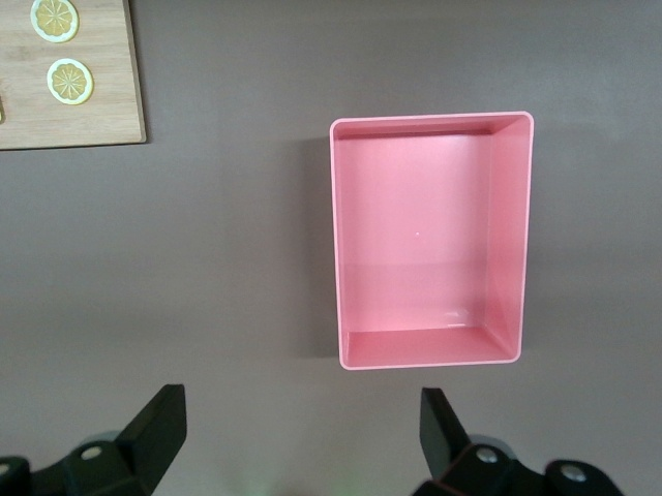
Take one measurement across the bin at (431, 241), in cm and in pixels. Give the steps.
Real size ~ 32.1 cm
Edges: (430, 115), (441, 365)
Apparent size = sqrt((441 - 430)**2 + (365 - 115)**2) = 250 px
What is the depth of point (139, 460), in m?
0.114
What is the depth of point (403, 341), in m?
0.590
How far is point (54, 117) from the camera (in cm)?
55.2
